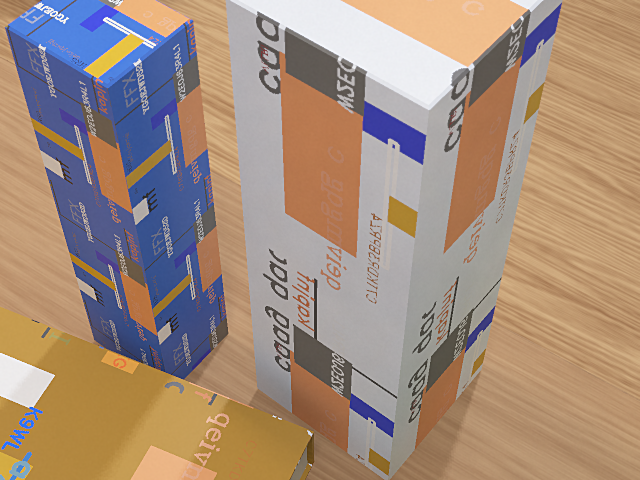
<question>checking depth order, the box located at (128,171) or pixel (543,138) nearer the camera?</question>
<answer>the box located at (128,171)</answer>
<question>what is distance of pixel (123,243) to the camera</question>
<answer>40.9 centimeters</answer>
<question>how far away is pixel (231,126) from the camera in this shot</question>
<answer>170.9 centimeters</answer>
